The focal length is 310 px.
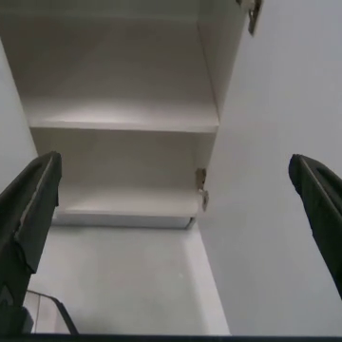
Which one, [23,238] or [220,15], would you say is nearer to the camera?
[23,238]

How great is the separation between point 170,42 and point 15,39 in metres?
0.391

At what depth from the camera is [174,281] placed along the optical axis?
0.792 metres

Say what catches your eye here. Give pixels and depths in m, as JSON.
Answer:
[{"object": "open cabinet", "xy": [127, 124], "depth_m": 0.582}]

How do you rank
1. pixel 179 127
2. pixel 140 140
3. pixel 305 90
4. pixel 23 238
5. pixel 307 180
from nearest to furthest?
pixel 23 238 → pixel 307 180 → pixel 305 90 → pixel 179 127 → pixel 140 140

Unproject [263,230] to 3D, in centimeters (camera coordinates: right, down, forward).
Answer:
(13.1, 8.5, 44.7)

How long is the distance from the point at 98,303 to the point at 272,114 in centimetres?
60.5

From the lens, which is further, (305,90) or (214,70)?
(214,70)

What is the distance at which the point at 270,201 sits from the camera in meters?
0.422

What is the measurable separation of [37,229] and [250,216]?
0.427 metres

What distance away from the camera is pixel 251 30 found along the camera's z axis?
17.03 inches

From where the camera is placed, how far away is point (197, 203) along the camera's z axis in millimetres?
810

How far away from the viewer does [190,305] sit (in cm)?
75.7

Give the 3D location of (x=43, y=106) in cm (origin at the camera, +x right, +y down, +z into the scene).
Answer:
(-25.2, -12.6, 59.6)

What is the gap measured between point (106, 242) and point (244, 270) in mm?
437

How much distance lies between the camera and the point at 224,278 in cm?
63.4

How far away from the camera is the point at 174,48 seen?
77.7 centimetres

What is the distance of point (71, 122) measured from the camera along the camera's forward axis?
0.578 meters
